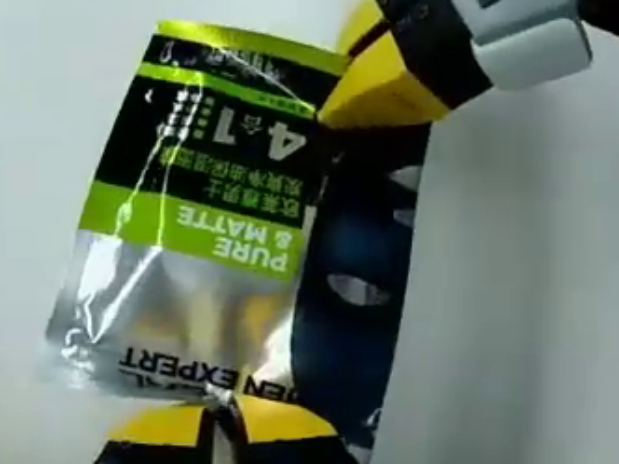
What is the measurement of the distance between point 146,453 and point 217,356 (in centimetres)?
4.9

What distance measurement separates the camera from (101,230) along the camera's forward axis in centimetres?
11.8

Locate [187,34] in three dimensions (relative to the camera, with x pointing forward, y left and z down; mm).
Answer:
(140, 46, -80)

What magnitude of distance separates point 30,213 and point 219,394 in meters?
0.11

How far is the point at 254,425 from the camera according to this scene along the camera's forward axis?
0.09 metres

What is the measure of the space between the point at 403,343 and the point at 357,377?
0.02 m

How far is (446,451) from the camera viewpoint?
0.401ft

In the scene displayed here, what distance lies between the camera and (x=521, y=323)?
5.46 inches

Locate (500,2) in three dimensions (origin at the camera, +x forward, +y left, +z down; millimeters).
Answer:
(82, -53, -58)

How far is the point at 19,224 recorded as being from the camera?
13.3cm

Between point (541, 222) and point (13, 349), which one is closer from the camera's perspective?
point (13, 349)

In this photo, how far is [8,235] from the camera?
0.429 ft

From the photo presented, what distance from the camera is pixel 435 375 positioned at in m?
0.13

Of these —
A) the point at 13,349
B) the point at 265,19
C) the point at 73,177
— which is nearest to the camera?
the point at 13,349

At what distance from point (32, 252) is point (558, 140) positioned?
0.25 meters

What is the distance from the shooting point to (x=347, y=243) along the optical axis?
138mm

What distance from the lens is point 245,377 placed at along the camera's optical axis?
121mm

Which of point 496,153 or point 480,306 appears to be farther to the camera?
point 496,153

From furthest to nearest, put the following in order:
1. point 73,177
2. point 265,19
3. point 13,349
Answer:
1. point 265,19
2. point 73,177
3. point 13,349

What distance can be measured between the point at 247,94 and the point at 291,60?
0.076ft

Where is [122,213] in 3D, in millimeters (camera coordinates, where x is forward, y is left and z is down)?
(125, 64, -6)

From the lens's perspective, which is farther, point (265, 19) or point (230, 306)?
point (265, 19)

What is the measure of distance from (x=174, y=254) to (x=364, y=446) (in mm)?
92
